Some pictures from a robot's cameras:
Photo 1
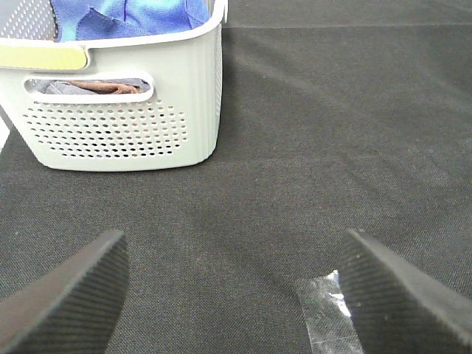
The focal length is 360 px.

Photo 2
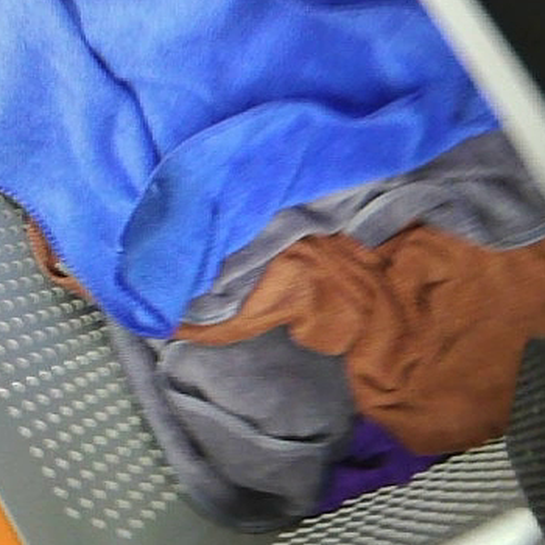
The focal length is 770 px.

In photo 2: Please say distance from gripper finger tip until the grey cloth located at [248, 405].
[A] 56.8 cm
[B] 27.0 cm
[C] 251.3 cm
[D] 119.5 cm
B
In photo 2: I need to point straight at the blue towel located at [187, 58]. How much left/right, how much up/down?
0.8 cm to the left and 0.4 cm up.
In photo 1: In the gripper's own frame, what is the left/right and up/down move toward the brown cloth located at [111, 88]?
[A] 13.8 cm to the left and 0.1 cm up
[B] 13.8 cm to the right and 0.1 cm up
A
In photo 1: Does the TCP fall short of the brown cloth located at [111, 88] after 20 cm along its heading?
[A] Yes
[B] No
A
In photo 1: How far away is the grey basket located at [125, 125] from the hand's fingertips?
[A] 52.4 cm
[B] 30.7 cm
B
